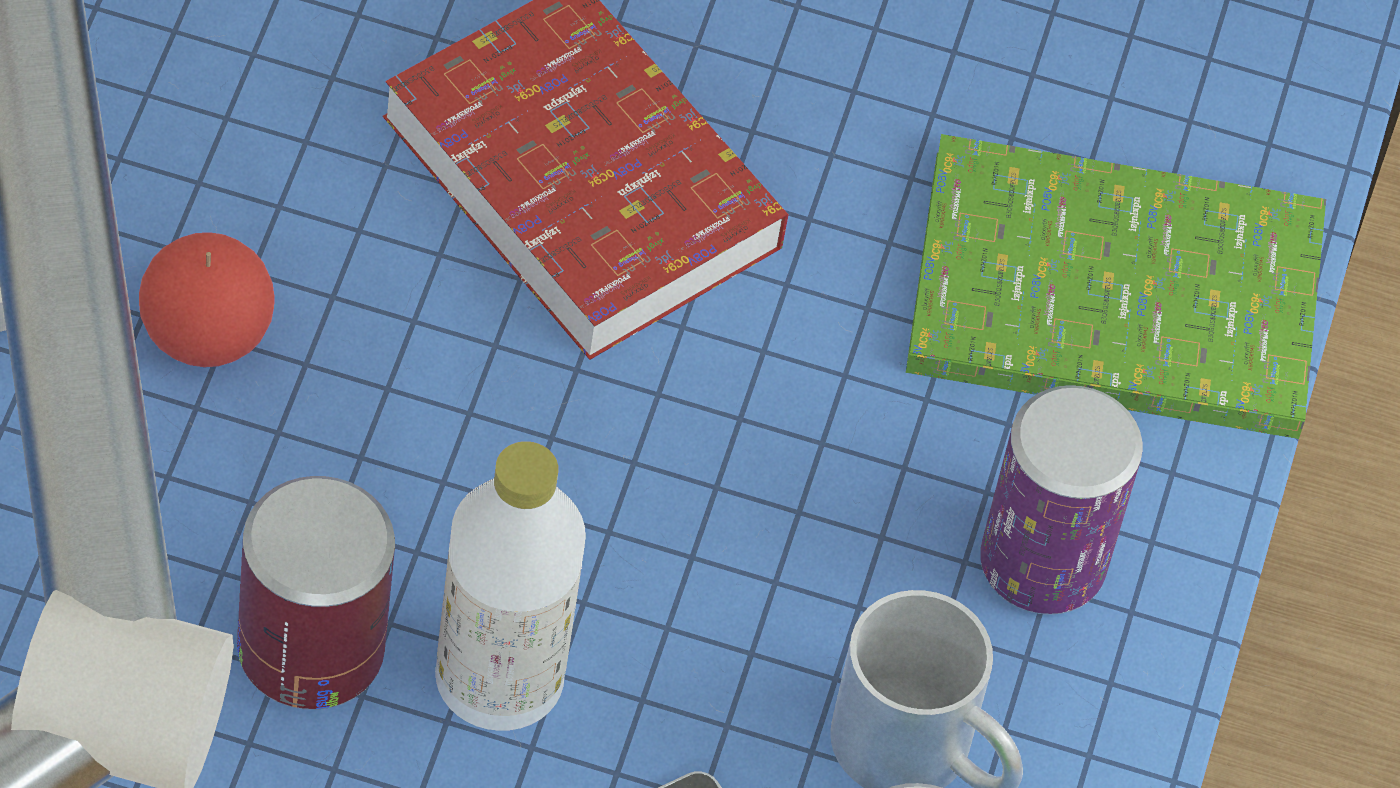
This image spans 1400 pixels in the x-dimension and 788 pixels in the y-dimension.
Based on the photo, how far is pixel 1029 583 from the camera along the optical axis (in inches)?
115.56

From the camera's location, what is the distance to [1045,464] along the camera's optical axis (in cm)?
286.5

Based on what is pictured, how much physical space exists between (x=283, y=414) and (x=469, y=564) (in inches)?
9.33

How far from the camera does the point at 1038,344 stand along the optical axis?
9.939 ft

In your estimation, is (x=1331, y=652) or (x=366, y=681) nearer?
(x=366, y=681)

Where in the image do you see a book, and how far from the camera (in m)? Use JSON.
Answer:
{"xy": [584, 168], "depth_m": 3.045}

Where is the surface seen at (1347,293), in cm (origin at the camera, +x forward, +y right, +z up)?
(388.2, 43.4, 6.7)

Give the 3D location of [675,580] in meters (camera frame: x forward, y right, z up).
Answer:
(2.952, -0.012, -0.095)

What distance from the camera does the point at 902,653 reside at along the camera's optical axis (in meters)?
2.91

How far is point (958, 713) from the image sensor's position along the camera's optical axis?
9.295 ft

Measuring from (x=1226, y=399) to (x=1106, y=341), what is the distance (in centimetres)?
7.0

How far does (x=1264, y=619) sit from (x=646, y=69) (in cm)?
82.6

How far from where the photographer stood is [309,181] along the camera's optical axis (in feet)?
10.05

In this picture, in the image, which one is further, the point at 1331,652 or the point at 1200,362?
the point at 1331,652

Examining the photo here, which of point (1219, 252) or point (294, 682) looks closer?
point (294, 682)

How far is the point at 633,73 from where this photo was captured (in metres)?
3.08

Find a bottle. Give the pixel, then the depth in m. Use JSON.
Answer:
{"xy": [510, 593], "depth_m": 2.782}

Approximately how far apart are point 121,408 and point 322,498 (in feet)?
0.72

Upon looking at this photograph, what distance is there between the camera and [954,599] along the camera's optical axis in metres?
2.96
